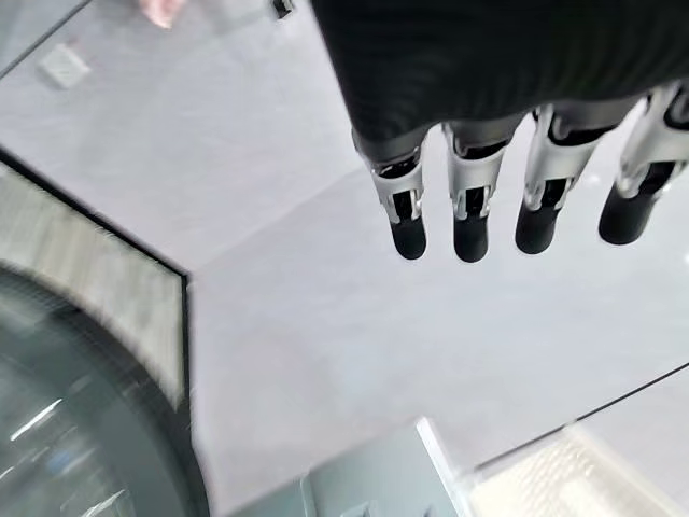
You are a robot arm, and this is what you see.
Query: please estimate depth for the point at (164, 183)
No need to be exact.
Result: about 93 cm
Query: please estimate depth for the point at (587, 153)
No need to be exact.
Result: about 12 cm
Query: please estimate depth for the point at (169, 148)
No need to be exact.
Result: about 89 cm
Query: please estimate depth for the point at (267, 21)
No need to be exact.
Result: about 78 cm
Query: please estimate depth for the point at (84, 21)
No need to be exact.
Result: about 71 cm
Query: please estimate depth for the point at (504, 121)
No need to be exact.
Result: about 10 cm
